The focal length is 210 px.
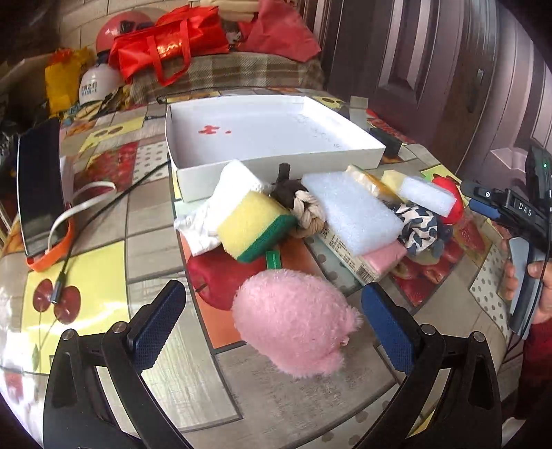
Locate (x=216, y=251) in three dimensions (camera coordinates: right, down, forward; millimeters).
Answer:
(-48, 21, 172)

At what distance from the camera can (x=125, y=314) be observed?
11.9cm

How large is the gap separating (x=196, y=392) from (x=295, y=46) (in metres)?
0.860

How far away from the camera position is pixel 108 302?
0.397 feet

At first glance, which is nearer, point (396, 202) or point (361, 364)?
point (361, 364)

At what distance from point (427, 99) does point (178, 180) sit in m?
0.808

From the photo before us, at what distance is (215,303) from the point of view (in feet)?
0.462

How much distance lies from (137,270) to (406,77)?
94.2 cm

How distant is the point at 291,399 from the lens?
0.101 m

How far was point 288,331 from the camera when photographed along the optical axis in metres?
0.097

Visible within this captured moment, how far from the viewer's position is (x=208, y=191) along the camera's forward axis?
20.6 cm

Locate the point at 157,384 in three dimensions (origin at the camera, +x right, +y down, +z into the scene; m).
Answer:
(-0.074, 0.101, 0.092)

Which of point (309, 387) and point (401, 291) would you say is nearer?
point (309, 387)

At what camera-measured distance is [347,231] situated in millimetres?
141

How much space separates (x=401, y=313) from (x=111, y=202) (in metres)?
0.268

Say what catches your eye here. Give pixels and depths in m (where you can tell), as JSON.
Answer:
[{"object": "pink plush toy", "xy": [293, 319], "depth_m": 0.099}, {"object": "white foam slab", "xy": [350, 211], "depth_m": 0.150}, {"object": "yellow-green sponge", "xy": [252, 225], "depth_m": 0.126}, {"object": "rope knot", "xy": [307, 212]}, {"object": "empty white box", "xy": [276, 131], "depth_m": 0.334}]

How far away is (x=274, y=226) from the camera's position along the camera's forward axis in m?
0.127

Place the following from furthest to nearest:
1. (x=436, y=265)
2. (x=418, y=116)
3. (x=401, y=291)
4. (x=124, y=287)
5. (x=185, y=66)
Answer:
(x=418, y=116) > (x=185, y=66) > (x=436, y=265) > (x=401, y=291) > (x=124, y=287)
